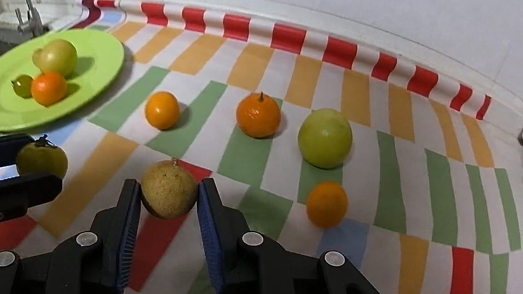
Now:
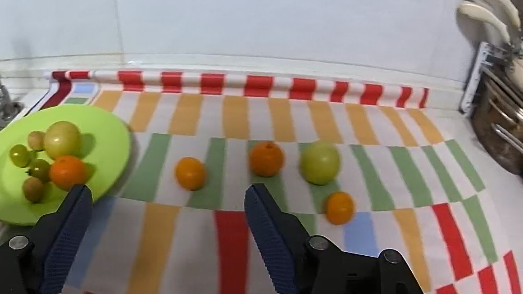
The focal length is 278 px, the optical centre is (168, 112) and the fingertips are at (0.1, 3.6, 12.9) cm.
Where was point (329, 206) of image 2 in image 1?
[312, 197]
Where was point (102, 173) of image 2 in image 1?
[80, 94]
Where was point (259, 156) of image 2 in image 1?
[246, 107]
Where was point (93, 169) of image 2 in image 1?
[76, 89]
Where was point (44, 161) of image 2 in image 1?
[29, 76]
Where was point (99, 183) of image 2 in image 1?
[70, 102]
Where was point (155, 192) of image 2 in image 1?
[123, 123]
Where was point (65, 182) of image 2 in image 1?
[39, 96]
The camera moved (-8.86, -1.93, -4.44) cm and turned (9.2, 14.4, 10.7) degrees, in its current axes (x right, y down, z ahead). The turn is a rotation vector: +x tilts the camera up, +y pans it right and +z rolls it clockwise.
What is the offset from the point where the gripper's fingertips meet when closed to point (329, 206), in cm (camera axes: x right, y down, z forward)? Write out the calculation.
In image 1: (312, 197)
Lens distortion: too large to triangulate
Estimated depth ≈ 22.9 cm
Right of the camera ≈ 15.9 cm
Down from the camera ≈ 9.3 cm
From the fingertips = (right, down, depth) − fingertips = (15.9, 9.3, 22.9) − (0.1, 3.6, 12.9) = (15.8, 5.7, 10.0) cm
Between the fingers? no
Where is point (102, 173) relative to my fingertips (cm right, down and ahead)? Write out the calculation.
In image 1: (80, 94)
Lens distortion: small
With the camera's turn undone = (80, 94) rotated by (-9.2, -14.4, -10.7) degrees = (-4, 165)
Disparity in x = -4 − 102 = -106 px
Pixels from centre = -4 − 168 = -172 px
Depth = (focal length × move right − pixels from centre × move ahead) / disparity = (278 × (-8.86) − (-172) × (-4.44)) / (-106) = (-2463.08 − 763.68) / (-106) = -3226.76 / (-106) = 30.4 cm
Right of the camera ≈ -7.5 cm
Down from the camera ≈ 6.9 cm
From the fingertips = (right, down, depth) − fingertips = (-7.5, 6.9, 30.4) − (0.1, 3.6, 12.9) = (-7.6, 3.3, 17.5) cm
Between the fingers? no
